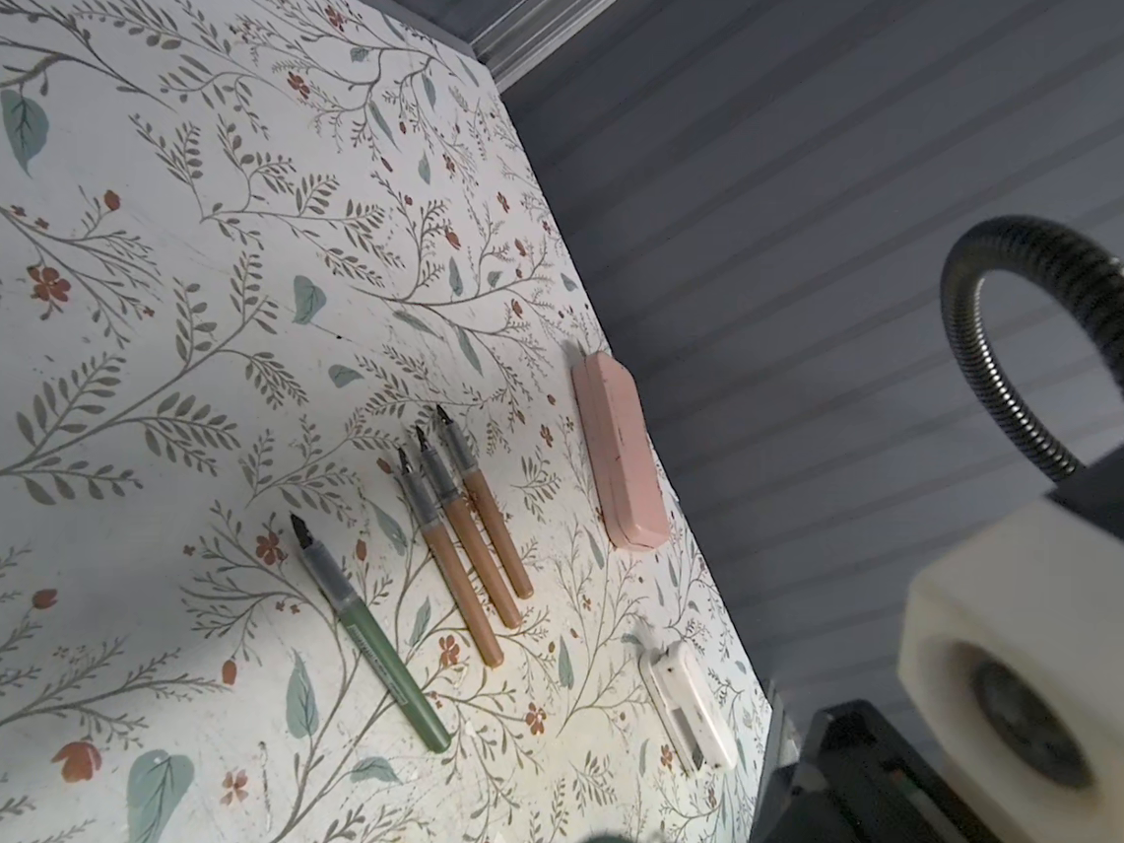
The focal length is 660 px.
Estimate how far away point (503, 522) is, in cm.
42.4
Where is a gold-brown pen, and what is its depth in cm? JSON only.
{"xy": [461, 449], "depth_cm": 39.4}
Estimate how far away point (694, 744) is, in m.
0.53
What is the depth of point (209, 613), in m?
0.24
